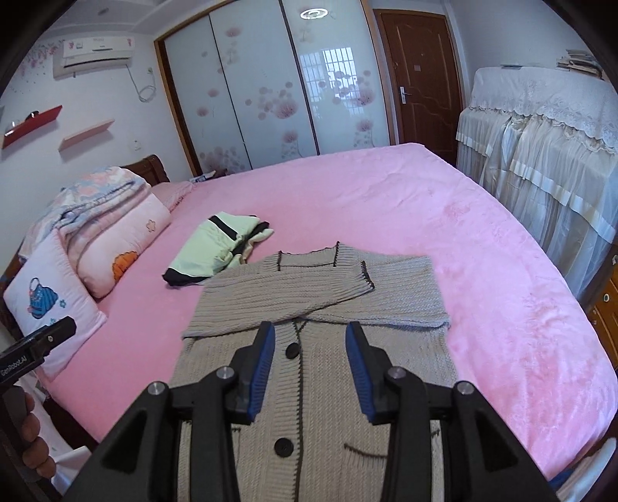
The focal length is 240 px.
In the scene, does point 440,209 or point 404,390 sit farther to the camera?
point 440,209

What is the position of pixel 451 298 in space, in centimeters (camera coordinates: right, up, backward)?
(26.7, -6.1, -38.5)

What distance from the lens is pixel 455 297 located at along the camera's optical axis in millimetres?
384

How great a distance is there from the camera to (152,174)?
1.54m

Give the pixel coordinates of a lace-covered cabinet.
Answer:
(541, 155)

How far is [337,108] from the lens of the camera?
177.5 cm

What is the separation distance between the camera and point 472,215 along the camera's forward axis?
56.2 cm

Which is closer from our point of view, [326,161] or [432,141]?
[326,161]

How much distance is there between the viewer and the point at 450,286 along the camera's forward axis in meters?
0.41

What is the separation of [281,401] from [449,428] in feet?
1.01

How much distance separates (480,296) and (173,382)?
61.2 centimetres

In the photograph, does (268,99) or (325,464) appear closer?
(325,464)

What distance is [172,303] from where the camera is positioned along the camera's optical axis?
1.863 ft

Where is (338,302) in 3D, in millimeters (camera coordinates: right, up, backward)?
(56, -69, -449)

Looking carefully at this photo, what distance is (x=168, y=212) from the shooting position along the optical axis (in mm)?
1089

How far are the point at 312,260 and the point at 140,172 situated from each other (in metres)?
1.77

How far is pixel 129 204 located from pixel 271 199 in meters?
0.69

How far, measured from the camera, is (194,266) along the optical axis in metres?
0.62
